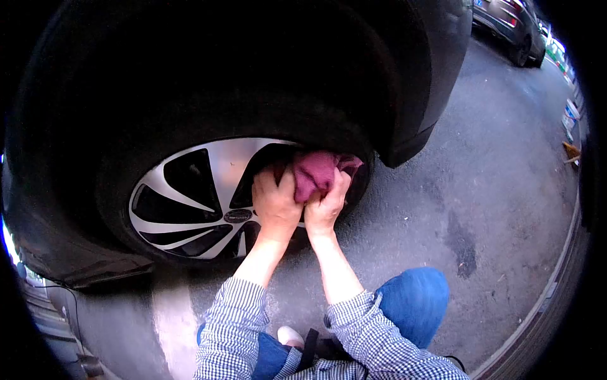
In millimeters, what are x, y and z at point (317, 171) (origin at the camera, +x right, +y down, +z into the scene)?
(29, -17, 279)

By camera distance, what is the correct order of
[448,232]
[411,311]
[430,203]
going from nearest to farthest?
[411,311] → [448,232] → [430,203]

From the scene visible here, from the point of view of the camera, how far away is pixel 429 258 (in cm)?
56.6

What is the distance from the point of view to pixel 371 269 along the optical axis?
61.2 cm

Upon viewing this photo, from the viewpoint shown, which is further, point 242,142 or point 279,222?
point 279,222

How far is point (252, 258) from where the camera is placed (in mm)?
310

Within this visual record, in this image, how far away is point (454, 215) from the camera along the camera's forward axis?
1.959 ft

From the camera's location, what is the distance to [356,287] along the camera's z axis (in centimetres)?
30.0

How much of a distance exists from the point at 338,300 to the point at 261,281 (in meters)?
0.137

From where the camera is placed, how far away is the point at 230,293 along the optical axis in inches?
10.35

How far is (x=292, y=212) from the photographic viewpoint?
306 millimetres

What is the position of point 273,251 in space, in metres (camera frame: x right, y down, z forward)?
(-0.040, 0.114, 0.309)

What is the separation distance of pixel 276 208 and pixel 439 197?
727mm

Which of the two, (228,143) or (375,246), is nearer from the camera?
(228,143)

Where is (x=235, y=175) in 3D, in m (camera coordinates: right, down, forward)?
(-0.098, -0.012, 0.298)

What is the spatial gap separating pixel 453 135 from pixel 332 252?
96.5 centimetres

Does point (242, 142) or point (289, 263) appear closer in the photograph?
point (242, 142)

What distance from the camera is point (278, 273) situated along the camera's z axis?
0.687 metres

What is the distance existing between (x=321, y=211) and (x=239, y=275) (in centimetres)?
17.4

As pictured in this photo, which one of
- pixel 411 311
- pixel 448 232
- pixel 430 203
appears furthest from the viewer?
pixel 430 203

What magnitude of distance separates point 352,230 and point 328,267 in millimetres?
412

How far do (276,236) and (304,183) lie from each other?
3.94 inches

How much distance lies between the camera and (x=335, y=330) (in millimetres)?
265
